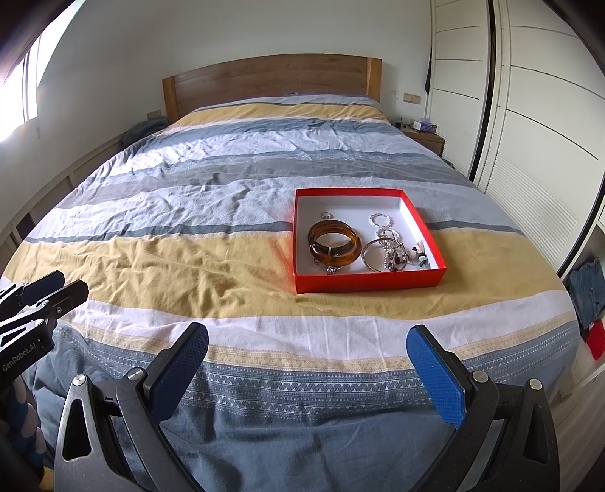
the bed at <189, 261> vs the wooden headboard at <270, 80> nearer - the bed
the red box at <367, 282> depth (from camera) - 0.277 m
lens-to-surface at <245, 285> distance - 0.296 m
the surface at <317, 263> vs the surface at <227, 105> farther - the surface at <227, 105>
